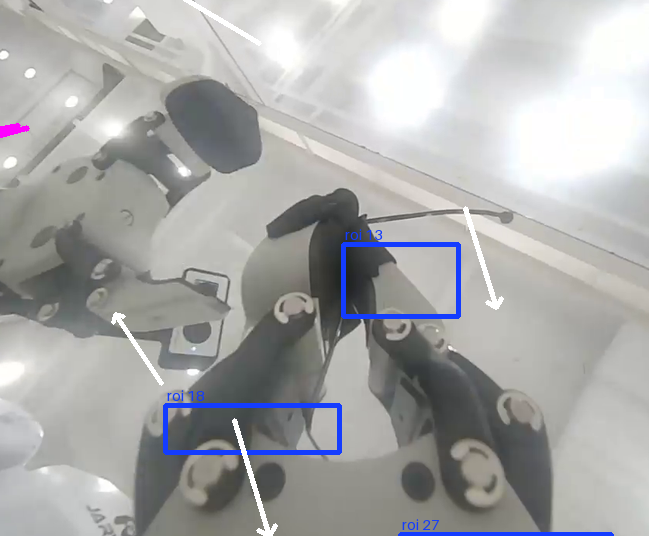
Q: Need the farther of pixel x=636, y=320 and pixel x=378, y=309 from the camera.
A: Pixel x=636, y=320.
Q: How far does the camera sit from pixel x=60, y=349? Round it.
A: 4.6 m.
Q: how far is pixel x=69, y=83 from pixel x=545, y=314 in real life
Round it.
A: 7.7 m.
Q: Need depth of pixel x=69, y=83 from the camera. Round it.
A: 5.8 m.
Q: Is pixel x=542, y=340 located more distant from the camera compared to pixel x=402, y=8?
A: No.
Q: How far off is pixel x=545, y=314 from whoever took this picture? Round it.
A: 3.4 m.
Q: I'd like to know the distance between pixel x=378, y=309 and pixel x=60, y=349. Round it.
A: 5.6 m.
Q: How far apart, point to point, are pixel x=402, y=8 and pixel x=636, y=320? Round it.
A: 4.4 m.
